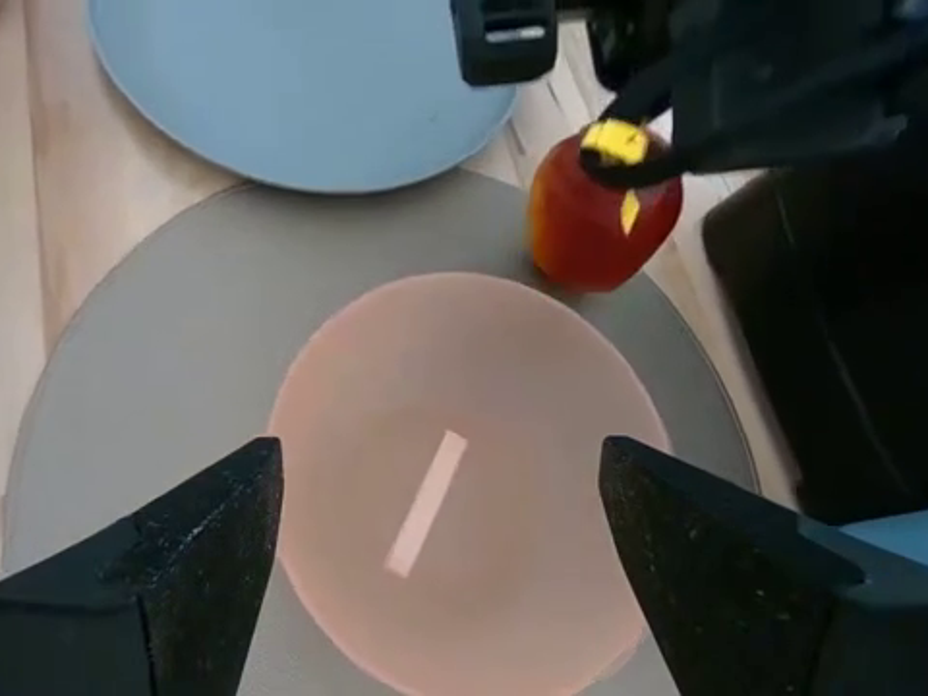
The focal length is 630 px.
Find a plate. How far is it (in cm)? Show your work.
Position in the image: (298, 78)
Opposite edges: (126, 96), (517, 96)
Apparent size = 517 - 126 = 391 px
Physical size ≈ 23.3 cm
Distance = focal length * physical size / apparent size = 630 * 23.3 / 391 = 37.5 cm
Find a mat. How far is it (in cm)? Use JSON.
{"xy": [144, 387], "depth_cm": 29.6}
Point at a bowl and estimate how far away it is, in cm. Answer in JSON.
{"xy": [451, 464], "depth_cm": 31.0}
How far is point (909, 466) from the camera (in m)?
0.305
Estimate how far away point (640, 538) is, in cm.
9.3
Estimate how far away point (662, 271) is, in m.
0.398
